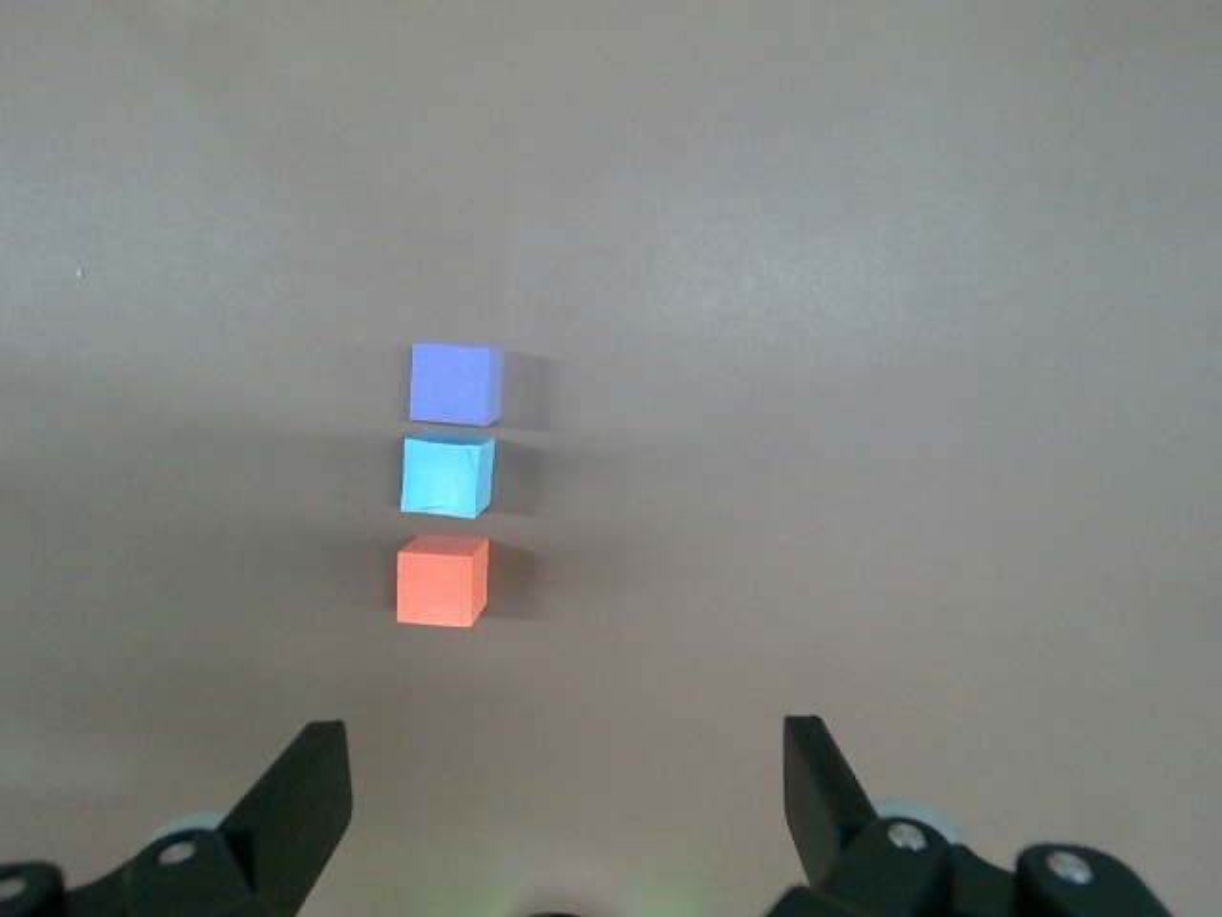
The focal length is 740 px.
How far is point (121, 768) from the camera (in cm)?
70.7
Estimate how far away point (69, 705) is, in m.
0.698
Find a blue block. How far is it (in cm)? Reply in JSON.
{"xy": [447, 469], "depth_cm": 58.1}
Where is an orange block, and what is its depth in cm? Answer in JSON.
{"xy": [443, 568], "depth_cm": 59.7}
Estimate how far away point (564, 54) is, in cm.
58.3
